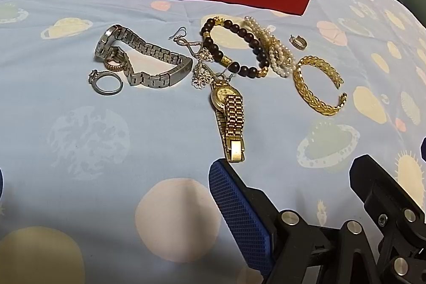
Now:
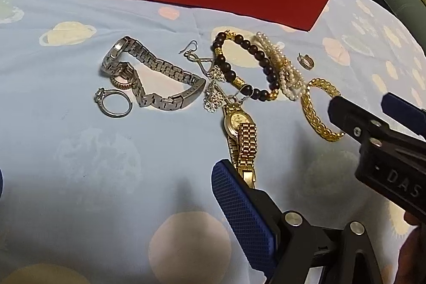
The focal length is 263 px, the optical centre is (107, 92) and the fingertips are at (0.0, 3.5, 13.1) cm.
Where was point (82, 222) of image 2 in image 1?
[73, 189]
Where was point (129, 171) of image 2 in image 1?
[118, 142]
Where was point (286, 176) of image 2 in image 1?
[278, 147]
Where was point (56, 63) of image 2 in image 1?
[55, 53]
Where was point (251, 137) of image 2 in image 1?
[238, 109]
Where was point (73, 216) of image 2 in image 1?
[65, 184]
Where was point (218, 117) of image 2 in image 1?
[206, 93]
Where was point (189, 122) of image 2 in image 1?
[177, 98]
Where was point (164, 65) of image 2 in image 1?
[153, 48]
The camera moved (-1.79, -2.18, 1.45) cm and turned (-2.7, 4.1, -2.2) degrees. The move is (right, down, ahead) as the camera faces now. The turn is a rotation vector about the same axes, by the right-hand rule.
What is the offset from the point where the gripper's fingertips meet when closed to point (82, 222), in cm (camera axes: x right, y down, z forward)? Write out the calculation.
Match in image 1: (73, 189)
Lens distortion: too large to triangulate
Depth by eye: about 12.5 cm
Right of the camera: about -1.3 cm
Down from the camera: about 6.8 cm
From the fingertips = (right, down, depth) - fingertips = (-1.3, 6.8, 12.5) - (0.0, 3.5, 13.1) = (-1.3, 3.3, -0.6) cm
Is that point where the fingertips would close? no
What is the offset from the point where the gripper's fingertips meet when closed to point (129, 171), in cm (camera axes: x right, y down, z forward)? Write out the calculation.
Match in image 1: (118, 142)
Lens distortion: small
With the camera's turn undone = (118, 142) rotated by (2.7, -4.1, 2.2) degrees = (97, 129)
Parallax in y = 129 - 171 = -42 px
Pixels from centre = 129 - 92 = 37 px
Depth = (focal length * move down - pixels from centre * move ahead) / parallax = (263 * (-2.18) - 37 * 1.45) / (-42) = (-573.34 - 53.65) / (-42) = -626.99 / (-42) = 14.9 cm
Right of the camera = (x - centre x) * depth / focal length = (129 - 107) * 14.9 / 263 = 1.2 cm
Down from the camera = (y - centre y) * depth / focal length = (171 - 92) * 14.9 / 263 = 4.5 cm
From the fingertips = (right, down, depth) - fingertips = (1.2, 4.5, 14.9) - (0.0, 3.5, 13.1) = (1.2, 1.0, 1.8) cm
Is that point where the fingertips would close? maybe
